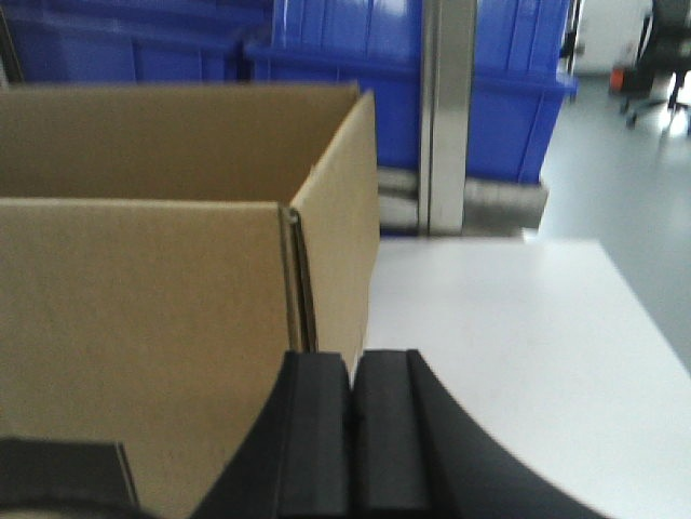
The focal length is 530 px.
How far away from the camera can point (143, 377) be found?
0.270 m

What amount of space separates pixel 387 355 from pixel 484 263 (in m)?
0.633

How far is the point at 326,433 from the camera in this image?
3.21 inches

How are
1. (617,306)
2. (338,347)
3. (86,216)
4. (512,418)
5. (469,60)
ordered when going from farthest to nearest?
(469,60) > (617,306) > (512,418) > (338,347) > (86,216)

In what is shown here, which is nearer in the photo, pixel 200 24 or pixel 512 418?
pixel 512 418

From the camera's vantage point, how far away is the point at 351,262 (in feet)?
1.215

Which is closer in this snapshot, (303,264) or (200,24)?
(303,264)

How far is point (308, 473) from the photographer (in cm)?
7.3

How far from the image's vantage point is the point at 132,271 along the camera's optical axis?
0.244 m

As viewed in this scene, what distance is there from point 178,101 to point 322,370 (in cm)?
44.4

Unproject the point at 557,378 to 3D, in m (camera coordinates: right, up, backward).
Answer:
(0.202, -0.131, -0.511)

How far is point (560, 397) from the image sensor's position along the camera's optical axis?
1.603ft

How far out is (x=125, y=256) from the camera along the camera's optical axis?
24.1 centimetres

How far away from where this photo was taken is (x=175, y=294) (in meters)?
0.247

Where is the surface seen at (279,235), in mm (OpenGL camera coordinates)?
(-28, 3, -230)

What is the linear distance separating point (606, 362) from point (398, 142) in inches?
17.03

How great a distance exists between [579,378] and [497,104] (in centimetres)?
43.8

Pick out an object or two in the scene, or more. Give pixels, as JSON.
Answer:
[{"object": "office chair", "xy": [664, 55]}]
